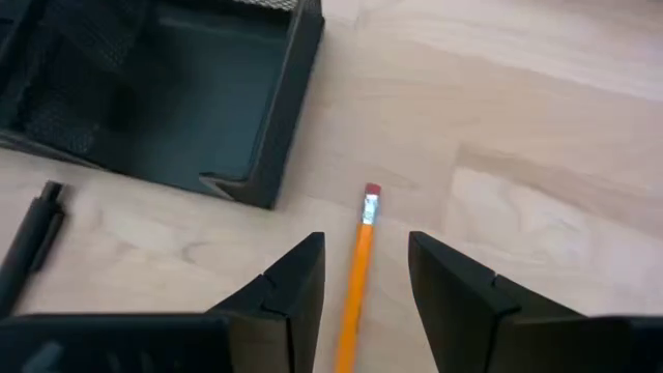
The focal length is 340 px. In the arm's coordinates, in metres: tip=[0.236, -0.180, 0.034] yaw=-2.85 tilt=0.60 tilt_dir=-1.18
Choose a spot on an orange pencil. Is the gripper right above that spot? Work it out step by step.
Orange pencil: pixel (356, 275)
Spot straight below the gripper: (362, 252)
Offset right in the picture ≈ -0.003 m
Offset up in the picture ≈ -0.010 m
Picture right, in the arm's axes = (cos(yaw), sin(yaw)) = (cos(-2.85), sin(-2.85)) = (-0.958, -0.287)
Picture up, in the arm's axes = (-sin(yaw), cos(yaw)) = (0.287, -0.958)
Move = offset right · picture right + offset up · picture up = -0.003 · (-0.958, -0.287) + (-0.010) · (0.287, -0.958) = (0.000, 0.010) m
New position = tip + move = (0.236, -0.180) + (0.000, 0.010) = (0.236, -0.170) m
Length of the move = √(0.000² + 0.010²) = 0.010 m
Lined up (within 0.02 m)? 0.010 < 0.02, so yes
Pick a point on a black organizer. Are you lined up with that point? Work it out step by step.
Black organizer: pixel (155, 93)
Spot straight below the gripper: (362, 252)
Offset right in the picture ≈ -0.107 m
Offset up in the picture ≈ 0.081 m
Picture right, in the arm's axes = (cos(yaw), sin(yaw)) = (cos(-2.85), sin(-2.85)) = (-0.958, -0.287)
Picture up, in the arm's axes = (-sin(yaw), cos(yaw)) = (0.287, -0.958)
Move = offset right · picture right + offset up · picture up = -0.107 · (-0.958, -0.287) + 0.081 · (0.287, -0.958) = (0.126, -0.047) m
New position = tip + move = (0.236, -0.180) + (0.126, -0.047) = (0.362, -0.227) m
Length of the move = √(0.126² + (-0.047)²) = 0.134 m
Lined up (within 0.02 m)? 0.134 ≥ 0.02, so no
